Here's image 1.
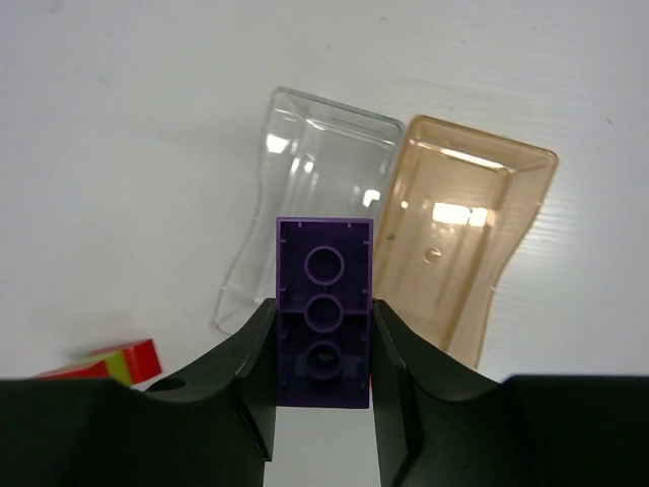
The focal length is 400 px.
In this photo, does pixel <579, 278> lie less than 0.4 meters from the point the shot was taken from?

yep

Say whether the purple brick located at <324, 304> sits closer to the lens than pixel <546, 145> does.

yep

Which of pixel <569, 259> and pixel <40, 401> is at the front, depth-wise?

pixel <40, 401>

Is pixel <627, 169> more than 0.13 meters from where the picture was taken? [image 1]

yep

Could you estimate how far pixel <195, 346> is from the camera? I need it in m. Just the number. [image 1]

0.335

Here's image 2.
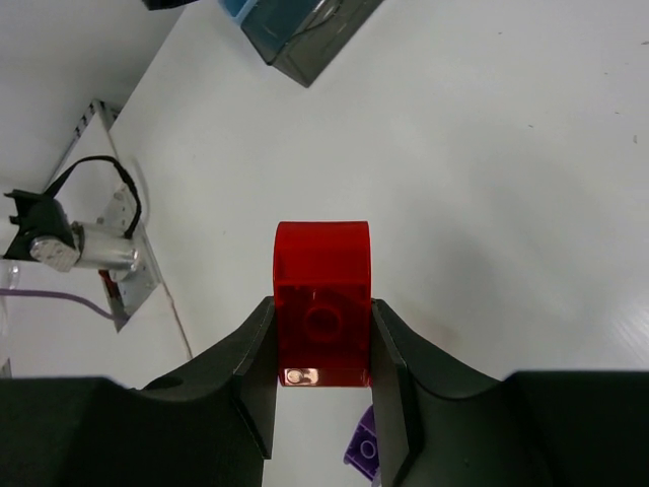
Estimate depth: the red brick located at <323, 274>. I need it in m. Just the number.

0.128

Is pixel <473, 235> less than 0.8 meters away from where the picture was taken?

yep

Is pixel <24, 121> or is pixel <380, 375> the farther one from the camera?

pixel <24, 121>

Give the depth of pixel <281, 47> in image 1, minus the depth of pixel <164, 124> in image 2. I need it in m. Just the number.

-0.326

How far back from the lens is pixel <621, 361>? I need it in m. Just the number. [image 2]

0.267

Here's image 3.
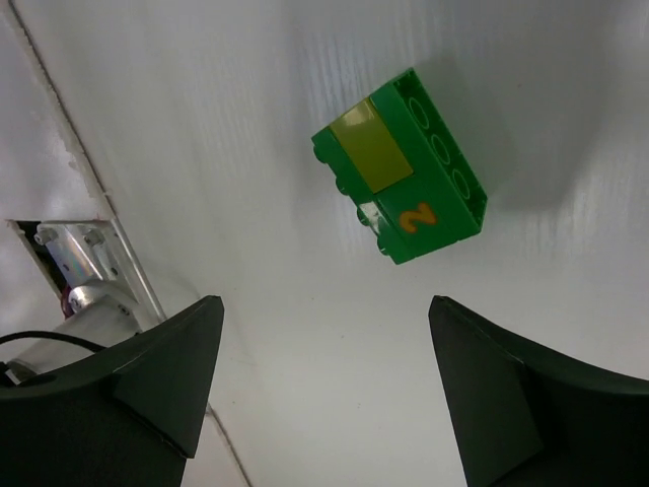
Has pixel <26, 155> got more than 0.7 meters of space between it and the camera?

nope

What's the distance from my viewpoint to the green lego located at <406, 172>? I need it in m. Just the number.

0.146

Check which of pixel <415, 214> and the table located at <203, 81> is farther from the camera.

table located at <203, 81>

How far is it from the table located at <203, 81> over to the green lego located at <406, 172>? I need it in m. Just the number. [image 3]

0.117

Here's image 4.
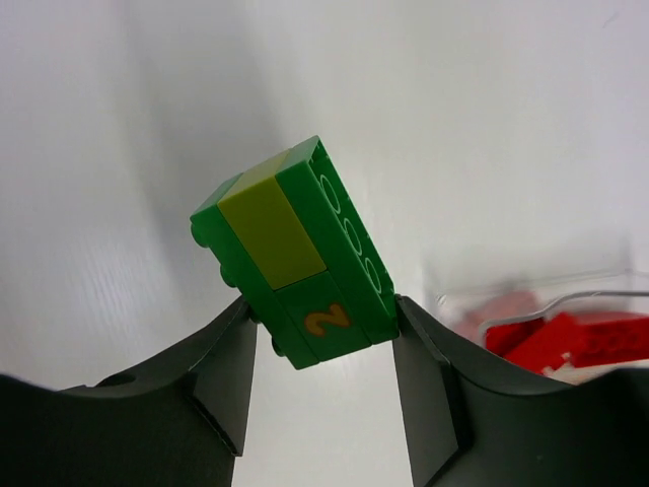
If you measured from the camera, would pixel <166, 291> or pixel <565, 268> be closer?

pixel <166, 291>

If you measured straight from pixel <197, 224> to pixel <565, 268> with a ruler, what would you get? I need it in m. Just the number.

0.275

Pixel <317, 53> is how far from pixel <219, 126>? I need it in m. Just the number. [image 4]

0.074

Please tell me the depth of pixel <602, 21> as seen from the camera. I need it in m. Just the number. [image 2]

0.297

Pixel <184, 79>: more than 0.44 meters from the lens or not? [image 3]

nope

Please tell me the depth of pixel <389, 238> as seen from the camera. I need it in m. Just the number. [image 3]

0.164

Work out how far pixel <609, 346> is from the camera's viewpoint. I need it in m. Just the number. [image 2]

0.272

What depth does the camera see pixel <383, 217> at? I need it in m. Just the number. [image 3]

0.159

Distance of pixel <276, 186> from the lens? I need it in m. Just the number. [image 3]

0.211

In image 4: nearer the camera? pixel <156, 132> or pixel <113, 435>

pixel <113, 435>

